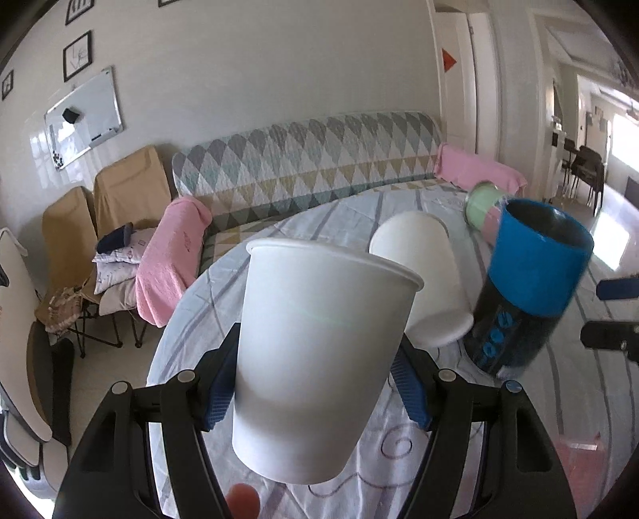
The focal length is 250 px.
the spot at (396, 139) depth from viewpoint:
1240 millimetres.
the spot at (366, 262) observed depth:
70 millimetres.
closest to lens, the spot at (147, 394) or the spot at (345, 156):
The spot at (147, 394).
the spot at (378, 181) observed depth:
1285 millimetres.
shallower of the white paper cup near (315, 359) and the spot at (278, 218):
The white paper cup near (315, 359).
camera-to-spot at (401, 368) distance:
88 millimetres.
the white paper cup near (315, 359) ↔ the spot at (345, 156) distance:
1285 millimetres.
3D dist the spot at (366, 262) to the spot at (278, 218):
1142 millimetres.
